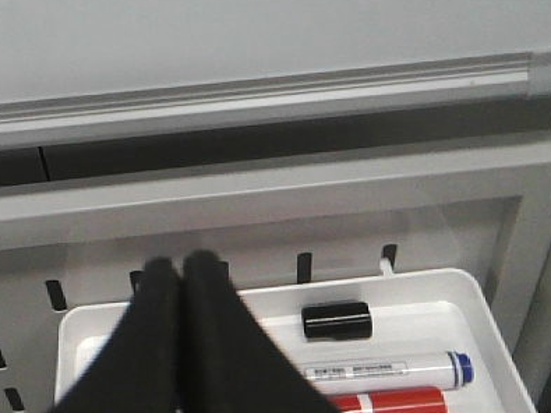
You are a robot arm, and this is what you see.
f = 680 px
The black cap width? In meters, please.
Approximately 0.019 m
Along its longest axis, how long is the black cap? In meters, please.
Approximately 0.032 m
So how far away from us is the black cap in this picture? In meters, please.
Approximately 0.330 m
depth from camera for the blue-tipped marker located at (389,369)
In meters, please.
Approximately 0.308 m
How distant is the black cap located at (336,323) from the white tray located at (494,352)? In meters, please.
Approximately 0.069 m
